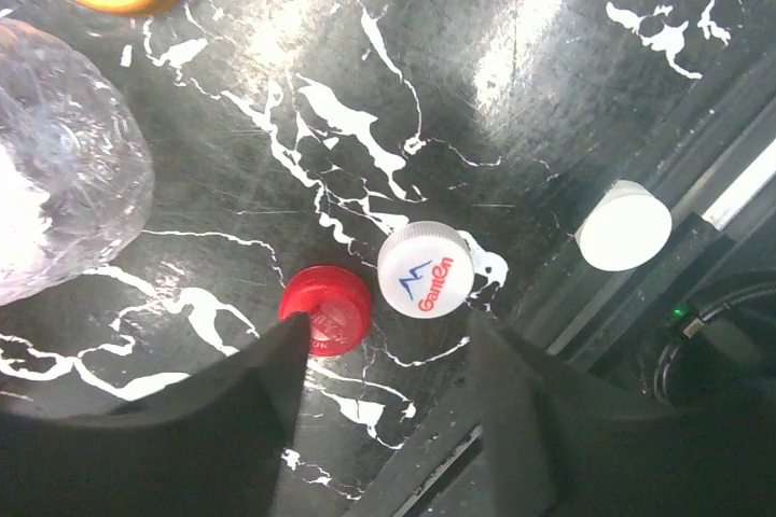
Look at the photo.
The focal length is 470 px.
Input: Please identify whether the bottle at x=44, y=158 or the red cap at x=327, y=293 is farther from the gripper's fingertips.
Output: bottle
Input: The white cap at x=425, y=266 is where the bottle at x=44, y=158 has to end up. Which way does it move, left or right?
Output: right
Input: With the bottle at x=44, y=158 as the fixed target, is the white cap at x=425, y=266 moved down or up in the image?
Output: up
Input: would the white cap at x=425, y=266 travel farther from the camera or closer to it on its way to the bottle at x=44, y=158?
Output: closer
